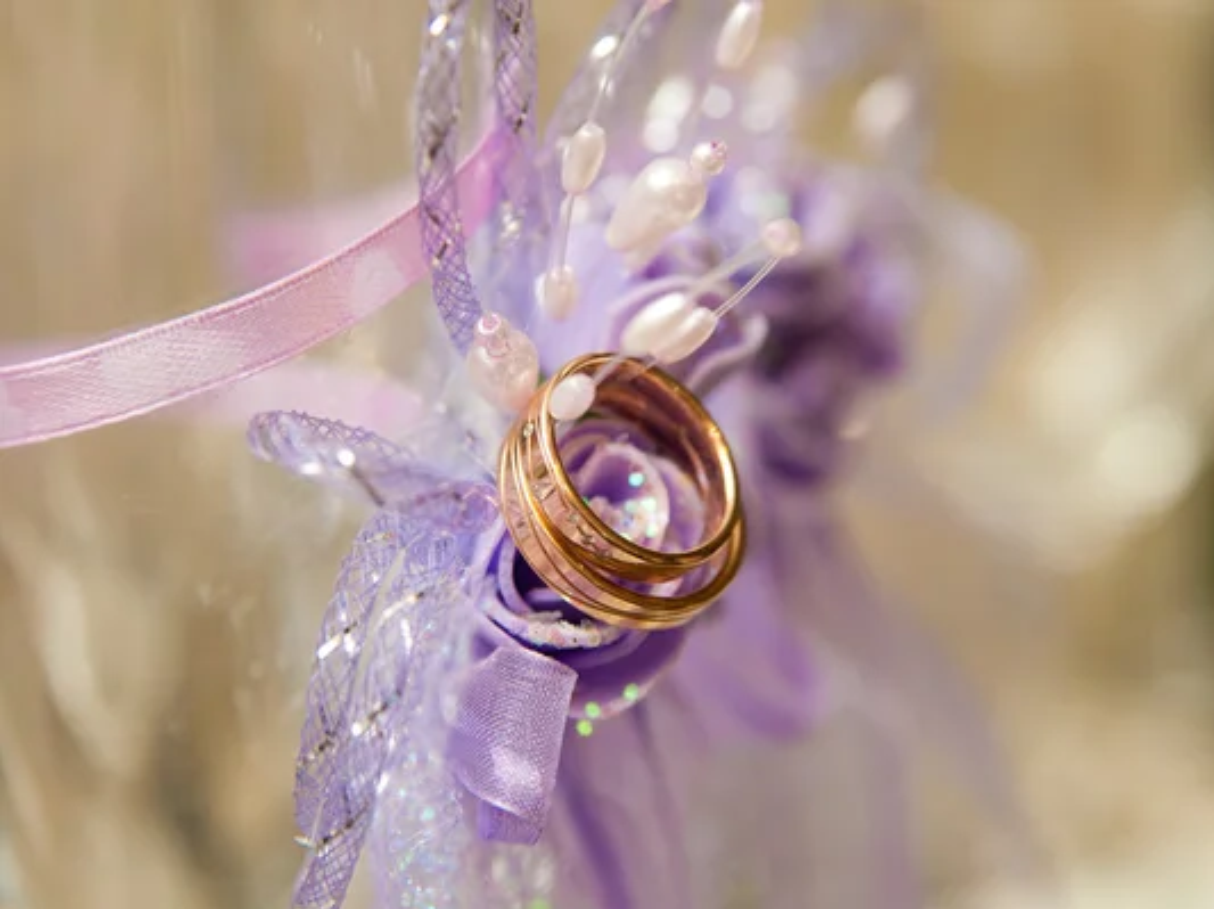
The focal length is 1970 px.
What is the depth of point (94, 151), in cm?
19.4
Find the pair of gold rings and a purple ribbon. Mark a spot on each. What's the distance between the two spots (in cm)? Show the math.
Pair of gold rings: pixel (591, 538), depth ~ 16.2 cm
Purple ribbon: pixel (511, 739), depth ~ 16.9 cm
Offset across the image ~ 1.9 cm
Depth offset = 16.9 - 16.2 = 0.7 cm
Distance = sqrt(offset across the image**2 + depth offset**2) = sqrt(1.9**2 + 0.7**2) = 2.0 cm
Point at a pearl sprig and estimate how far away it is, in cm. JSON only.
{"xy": [679, 317], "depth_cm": 17.6}
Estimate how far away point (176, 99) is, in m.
0.193
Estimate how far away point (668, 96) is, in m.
0.214
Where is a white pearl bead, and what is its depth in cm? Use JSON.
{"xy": [663, 199], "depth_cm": 17.6}
